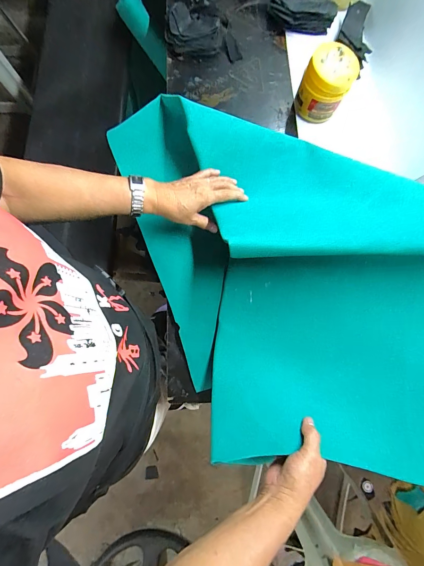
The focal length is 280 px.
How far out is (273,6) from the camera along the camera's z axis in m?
0.620

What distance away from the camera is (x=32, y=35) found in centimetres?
174.2

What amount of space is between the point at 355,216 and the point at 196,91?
45.7 cm

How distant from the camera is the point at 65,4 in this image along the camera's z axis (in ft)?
2.908

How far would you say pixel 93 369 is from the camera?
0.223 metres

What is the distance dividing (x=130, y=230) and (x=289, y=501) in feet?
3.921

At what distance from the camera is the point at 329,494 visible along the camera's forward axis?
105.6 centimetres

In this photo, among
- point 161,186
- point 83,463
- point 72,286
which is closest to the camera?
point 83,463

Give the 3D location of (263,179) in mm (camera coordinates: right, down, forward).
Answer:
(95, -190, 515)

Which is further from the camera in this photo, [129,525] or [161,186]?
[129,525]

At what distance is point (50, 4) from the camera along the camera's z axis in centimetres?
91.1

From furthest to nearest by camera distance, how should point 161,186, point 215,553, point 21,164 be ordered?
point 161,186, point 21,164, point 215,553

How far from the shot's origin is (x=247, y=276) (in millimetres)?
526

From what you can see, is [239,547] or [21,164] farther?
[21,164]

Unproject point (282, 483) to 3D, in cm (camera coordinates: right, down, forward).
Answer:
(8.9, 25.1, 35.2)

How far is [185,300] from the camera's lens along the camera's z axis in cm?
52.8

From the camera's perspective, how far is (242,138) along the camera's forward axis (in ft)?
1.720

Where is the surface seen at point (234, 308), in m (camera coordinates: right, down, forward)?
(0.043, 0.048, 0.524)

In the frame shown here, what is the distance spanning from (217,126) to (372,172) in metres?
0.284

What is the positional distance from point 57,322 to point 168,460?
1205 millimetres

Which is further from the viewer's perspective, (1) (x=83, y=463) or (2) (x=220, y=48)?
(2) (x=220, y=48)

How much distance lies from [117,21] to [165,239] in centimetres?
93.3

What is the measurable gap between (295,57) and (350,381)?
2.389 ft
